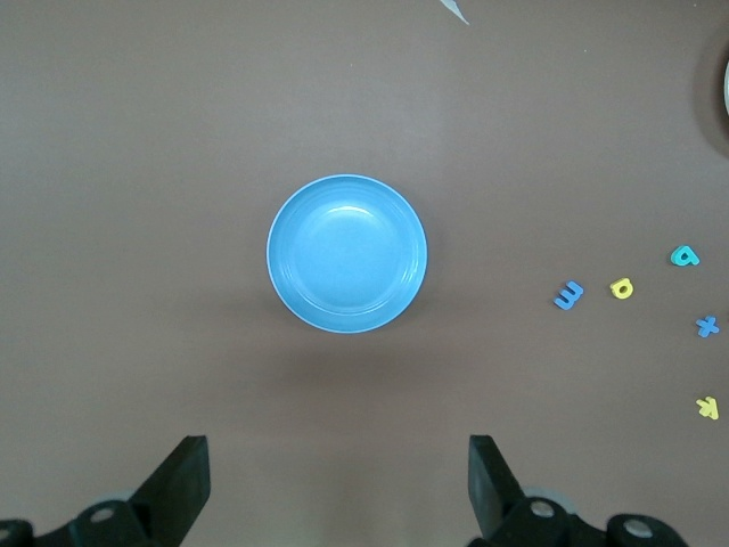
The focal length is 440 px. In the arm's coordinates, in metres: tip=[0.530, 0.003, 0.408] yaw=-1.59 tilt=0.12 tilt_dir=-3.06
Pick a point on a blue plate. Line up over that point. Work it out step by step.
Blue plate: at (347, 250)
Where the gripper would land: (355, 261)
Error right in the picture: about -0.009 m
Error up in the picture: about 0.015 m
Picture right, in the arm's axes = (cos(yaw), sin(yaw)) = (cos(-1.59), sin(-1.59)) = (-0.019, -1.000)
Picture up, in the arm's axes = (-sin(yaw), cos(yaw)) = (1.000, -0.019)
Move = error right * picture right + error up * picture up = -0.009 * (-0.019, -1.000) + 0.015 * (1.000, -0.019) = (0.015, 0.009) m
New position = tip + move = (0.530, 0.003) + (0.015, 0.009) = (0.545, 0.012) m
Distance to move = sqrt(0.015^2 + 0.009^2) = 0.017 m
Lined up already (within 0.02 m)? 0.017 < 0.02, so yes
